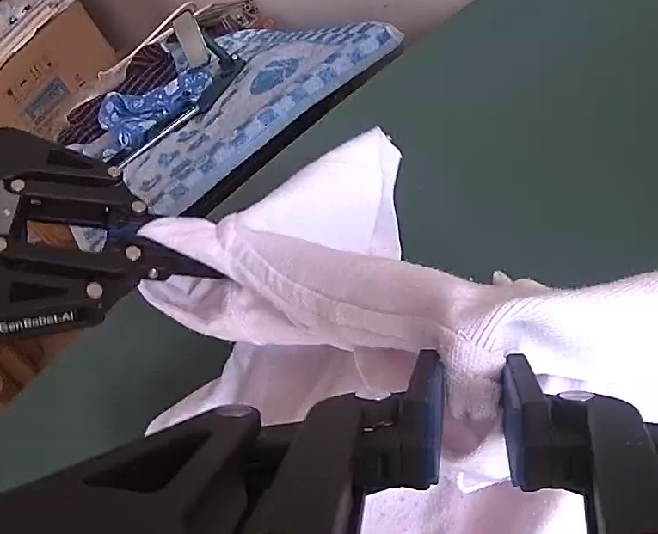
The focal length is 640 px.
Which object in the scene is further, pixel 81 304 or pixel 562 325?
pixel 81 304

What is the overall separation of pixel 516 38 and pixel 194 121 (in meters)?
0.472

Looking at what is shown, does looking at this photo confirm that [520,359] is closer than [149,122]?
Yes

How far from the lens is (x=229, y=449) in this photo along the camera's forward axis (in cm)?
8.0

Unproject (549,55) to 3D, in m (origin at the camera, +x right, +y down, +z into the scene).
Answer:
(0.183, -0.181, 0.500)

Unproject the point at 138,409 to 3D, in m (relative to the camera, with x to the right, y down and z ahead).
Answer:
(-0.137, 0.100, 0.431)

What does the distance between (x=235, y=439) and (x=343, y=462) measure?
1.5 centimetres

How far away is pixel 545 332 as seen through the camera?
13.7 centimetres

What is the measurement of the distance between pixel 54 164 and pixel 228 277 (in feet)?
0.384

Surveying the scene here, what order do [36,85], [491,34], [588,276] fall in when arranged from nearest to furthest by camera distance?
[588,276] → [491,34] → [36,85]

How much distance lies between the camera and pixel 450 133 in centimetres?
48.1

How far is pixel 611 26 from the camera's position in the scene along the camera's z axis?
0.486 meters

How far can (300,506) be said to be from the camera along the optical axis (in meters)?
0.067

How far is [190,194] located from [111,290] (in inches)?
17.62

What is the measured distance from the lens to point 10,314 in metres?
0.234

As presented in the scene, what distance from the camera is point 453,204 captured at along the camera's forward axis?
16.30 inches

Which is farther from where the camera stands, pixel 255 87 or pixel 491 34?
pixel 255 87

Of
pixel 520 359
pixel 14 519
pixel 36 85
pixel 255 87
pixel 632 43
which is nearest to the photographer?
pixel 14 519

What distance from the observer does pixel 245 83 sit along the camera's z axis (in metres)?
0.858

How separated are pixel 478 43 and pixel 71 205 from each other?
44.4 centimetres

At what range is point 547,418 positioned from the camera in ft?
0.309

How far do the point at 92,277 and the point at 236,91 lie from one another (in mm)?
648

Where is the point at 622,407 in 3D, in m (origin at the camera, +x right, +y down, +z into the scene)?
(0.042, 0.022, 0.086)
